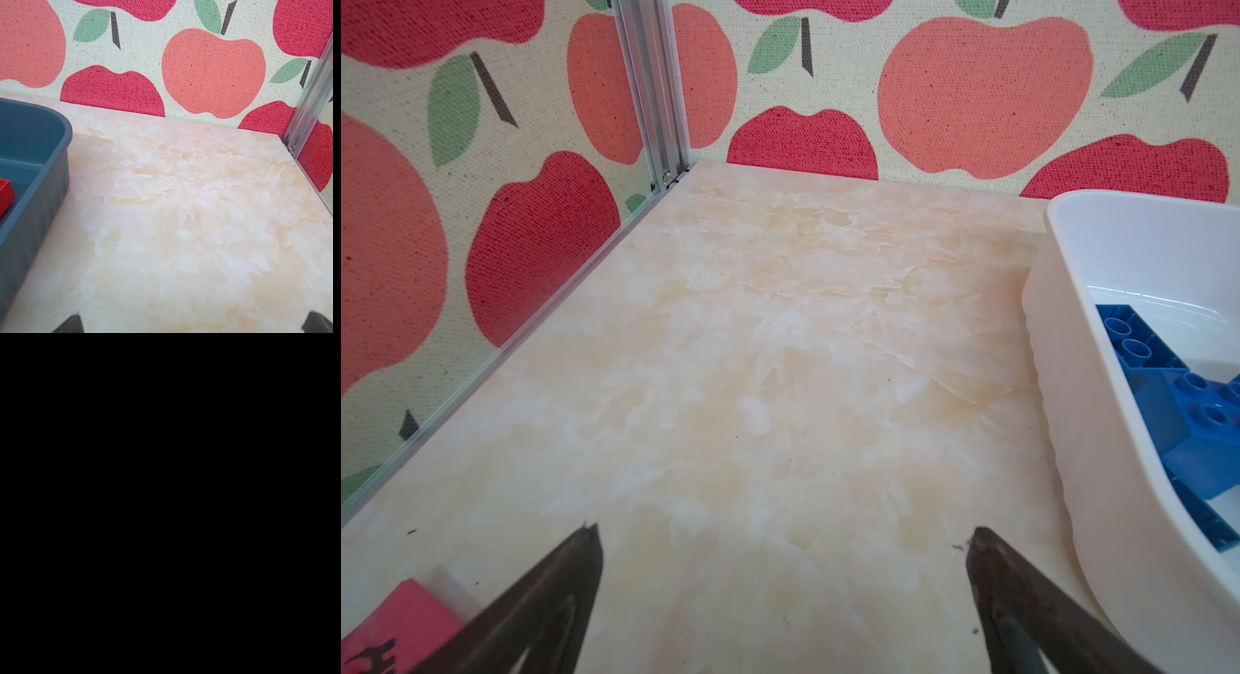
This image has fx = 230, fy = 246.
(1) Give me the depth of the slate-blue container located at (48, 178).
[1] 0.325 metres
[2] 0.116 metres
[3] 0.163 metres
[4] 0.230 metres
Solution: 3
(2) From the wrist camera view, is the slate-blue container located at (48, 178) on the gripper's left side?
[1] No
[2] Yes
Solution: 2
